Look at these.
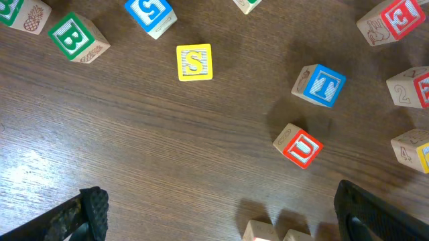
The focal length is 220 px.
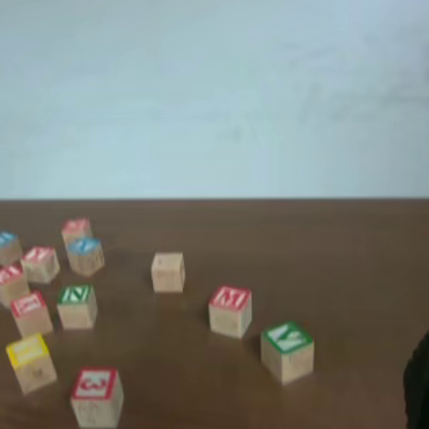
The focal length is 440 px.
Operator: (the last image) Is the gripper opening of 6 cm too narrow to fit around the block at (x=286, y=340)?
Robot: No.
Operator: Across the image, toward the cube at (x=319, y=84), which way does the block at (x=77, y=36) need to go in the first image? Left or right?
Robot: Right.
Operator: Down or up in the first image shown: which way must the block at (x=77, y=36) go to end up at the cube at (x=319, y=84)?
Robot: Down.
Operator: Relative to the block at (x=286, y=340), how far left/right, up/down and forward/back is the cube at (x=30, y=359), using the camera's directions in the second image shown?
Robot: Left 20.4 cm, then down 2.1 cm, then forward 1.9 cm.
